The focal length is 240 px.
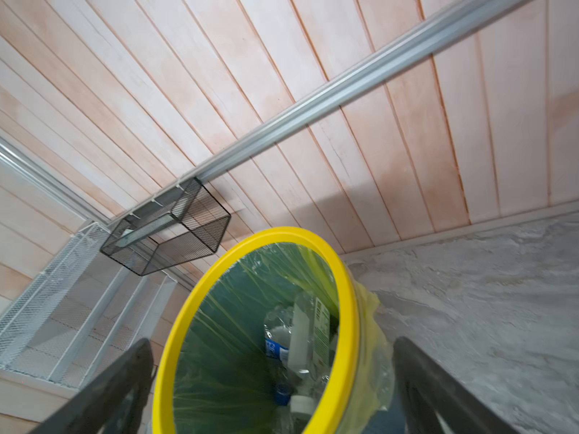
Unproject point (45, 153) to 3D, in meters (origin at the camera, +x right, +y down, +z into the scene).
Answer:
(-0.656, -0.159, 0.601)

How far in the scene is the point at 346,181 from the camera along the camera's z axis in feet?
1.760

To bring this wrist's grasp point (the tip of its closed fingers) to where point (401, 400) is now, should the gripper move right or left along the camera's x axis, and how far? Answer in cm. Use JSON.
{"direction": "right", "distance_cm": 5.0}

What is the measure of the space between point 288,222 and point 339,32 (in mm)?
401

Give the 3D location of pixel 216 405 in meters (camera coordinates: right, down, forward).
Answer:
(-0.100, 0.241, 0.329)

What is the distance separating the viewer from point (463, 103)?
403 millimetres

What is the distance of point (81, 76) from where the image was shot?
0.452m

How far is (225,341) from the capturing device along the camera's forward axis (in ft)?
1.279

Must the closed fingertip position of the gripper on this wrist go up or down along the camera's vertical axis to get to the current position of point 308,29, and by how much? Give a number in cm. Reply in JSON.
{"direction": "up", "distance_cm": 31.3}

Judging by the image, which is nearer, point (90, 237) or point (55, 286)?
point (55, 286)

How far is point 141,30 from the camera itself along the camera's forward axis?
391mm

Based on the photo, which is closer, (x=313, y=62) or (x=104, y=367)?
(x=313, y=62)

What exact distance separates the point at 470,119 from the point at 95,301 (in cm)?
94.2

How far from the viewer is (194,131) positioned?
0.507 metres

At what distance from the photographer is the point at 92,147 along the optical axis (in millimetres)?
567

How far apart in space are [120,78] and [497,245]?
0.775 meters

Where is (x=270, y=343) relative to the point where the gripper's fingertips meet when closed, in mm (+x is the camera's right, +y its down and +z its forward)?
(-27, 156, 327)

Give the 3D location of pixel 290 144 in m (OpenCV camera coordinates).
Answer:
(-0.002, -0.140, 0.497)

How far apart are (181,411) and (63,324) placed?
1.735ft

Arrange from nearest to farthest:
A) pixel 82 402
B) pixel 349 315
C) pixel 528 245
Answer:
pixel 82 402 < pixel 349 315 < pixel 528 245

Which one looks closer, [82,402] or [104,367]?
[82,402]

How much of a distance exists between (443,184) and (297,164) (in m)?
0.293

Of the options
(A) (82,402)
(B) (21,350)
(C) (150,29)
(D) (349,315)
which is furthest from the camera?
(B) (21,350)

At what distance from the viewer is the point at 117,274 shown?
681 mm

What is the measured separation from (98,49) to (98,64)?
28mm

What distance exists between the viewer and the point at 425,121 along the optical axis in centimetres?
43.0

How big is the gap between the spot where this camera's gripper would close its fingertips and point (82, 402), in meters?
0.057
